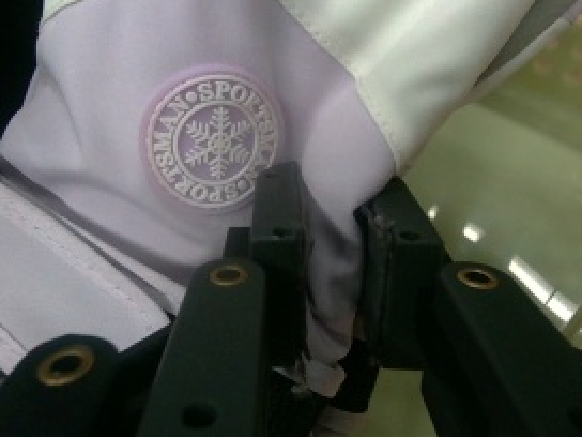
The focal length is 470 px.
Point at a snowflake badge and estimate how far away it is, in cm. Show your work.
Pixel: (212, 136)
Edge pixels: (174, 194), (249, 81)
Size in pixels = √((249 − 174)² + (194 − 81)²) = 136 px
Physical size ≈ 2.5 cm
Depth = focal length × physical size / size in pixels = 470 × 2.5 / 136 = 8.6 cm
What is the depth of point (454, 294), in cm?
6.7
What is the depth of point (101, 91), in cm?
8.6
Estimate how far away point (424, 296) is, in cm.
7.8
